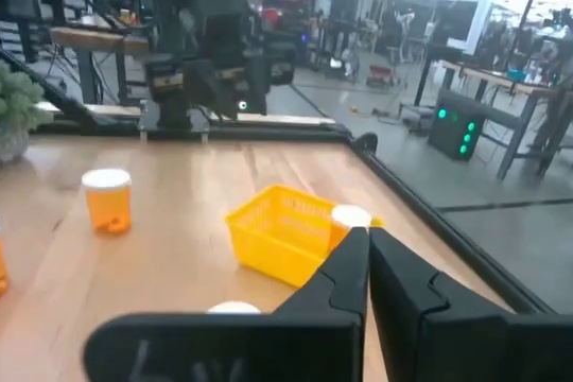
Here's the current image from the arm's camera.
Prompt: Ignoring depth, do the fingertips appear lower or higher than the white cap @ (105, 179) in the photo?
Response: lower

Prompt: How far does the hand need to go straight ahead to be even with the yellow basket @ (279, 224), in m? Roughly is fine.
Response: about 0.31 m

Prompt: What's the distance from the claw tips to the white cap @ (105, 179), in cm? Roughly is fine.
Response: about 37 cm

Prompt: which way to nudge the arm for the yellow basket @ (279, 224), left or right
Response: left

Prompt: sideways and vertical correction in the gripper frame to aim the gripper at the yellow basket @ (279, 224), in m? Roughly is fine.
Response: 0.08 m to the left, then 0.14 m down

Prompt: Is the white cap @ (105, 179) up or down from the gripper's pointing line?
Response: down

